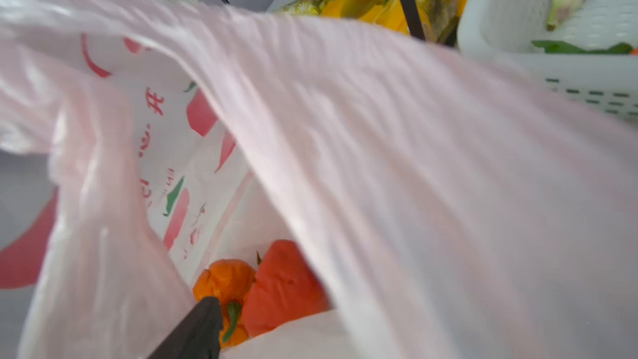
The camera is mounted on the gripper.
Along the gripper's pointing direction, how far is the fingertip plane from the orange pumpkin at (223,279)? Answer: roughly 0.124 m
How far do the fingertips need to slide left or right to match up with the orange pumpkin at (223,279)? Answer: 0.082 m to the left
